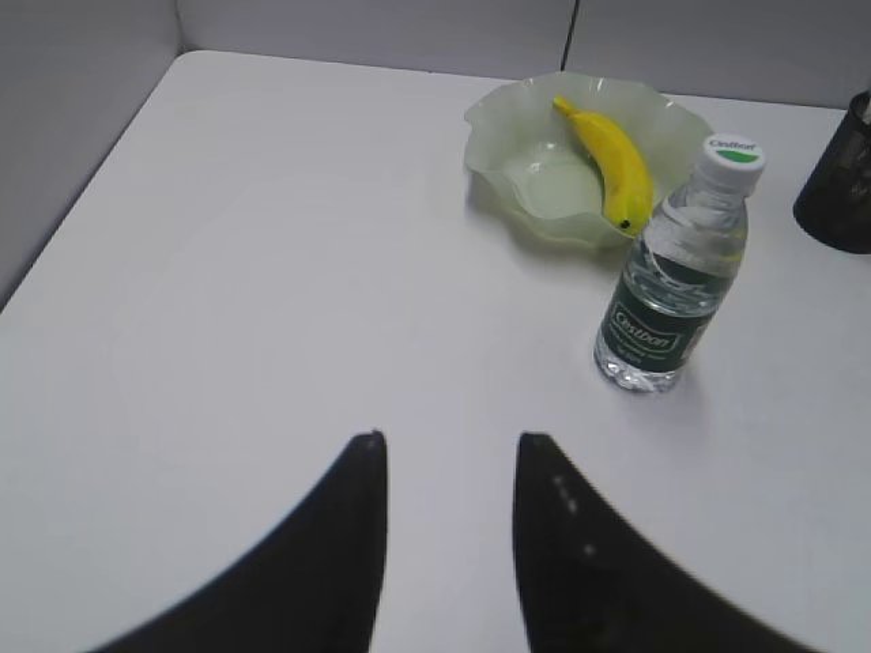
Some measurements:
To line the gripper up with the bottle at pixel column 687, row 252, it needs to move one hundred twenty-eight millimetres right.
